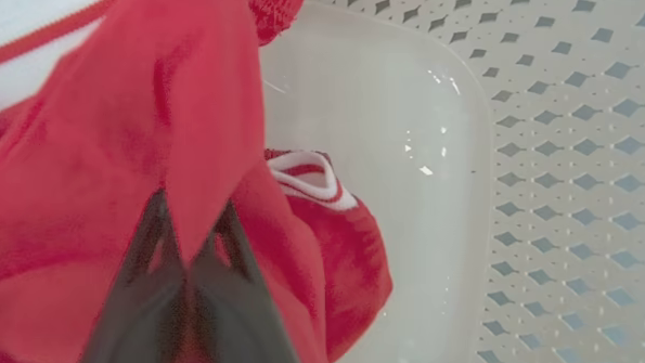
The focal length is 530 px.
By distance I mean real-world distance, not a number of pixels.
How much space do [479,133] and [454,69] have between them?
26 mm

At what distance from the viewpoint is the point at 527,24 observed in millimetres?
190

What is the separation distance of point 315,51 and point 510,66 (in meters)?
0.07

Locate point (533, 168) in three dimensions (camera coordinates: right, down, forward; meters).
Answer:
(0.071, -0.006, 0.205)

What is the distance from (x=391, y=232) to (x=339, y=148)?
0.04 meters

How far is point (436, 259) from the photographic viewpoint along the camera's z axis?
0.749ft

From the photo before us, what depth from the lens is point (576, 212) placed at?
0.20 m

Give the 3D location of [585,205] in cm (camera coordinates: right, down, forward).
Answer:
(8.1, 0.6, 19.1)

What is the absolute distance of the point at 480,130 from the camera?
219 millimetres

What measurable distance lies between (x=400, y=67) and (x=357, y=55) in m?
0.02

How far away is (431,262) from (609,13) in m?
0.11

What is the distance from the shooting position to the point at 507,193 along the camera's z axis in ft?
0.70

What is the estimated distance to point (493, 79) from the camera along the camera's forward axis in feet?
0.69

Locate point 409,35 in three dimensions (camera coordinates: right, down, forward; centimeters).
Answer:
(3.3, -5.7, 21.6)

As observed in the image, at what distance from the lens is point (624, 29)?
0.548ft

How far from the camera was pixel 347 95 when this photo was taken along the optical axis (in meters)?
0.21

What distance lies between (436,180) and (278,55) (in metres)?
0.08

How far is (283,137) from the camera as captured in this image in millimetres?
207
